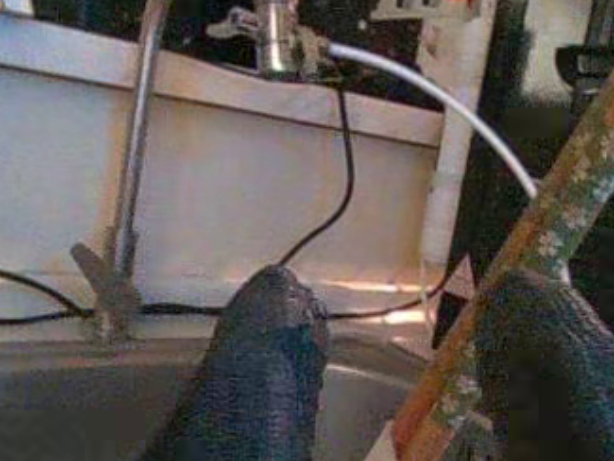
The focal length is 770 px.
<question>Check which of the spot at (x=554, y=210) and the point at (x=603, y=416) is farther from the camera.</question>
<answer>The spot at (x=554, y=210).</answer>
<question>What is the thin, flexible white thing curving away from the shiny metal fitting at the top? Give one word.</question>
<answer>Hose</answer>
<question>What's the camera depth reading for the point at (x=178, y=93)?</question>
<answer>Around 63.8 centimeters.</answer>
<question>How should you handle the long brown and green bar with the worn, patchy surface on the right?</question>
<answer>Gently, avoiding scraping its surface.</answer>
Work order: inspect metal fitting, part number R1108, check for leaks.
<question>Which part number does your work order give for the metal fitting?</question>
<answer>The part number given is R1108.</answer>
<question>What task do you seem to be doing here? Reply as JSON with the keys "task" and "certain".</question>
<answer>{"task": "working near some piping and cables", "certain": false}</answer>
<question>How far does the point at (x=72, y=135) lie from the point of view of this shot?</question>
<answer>Around 61.2 centimeters.</answer>
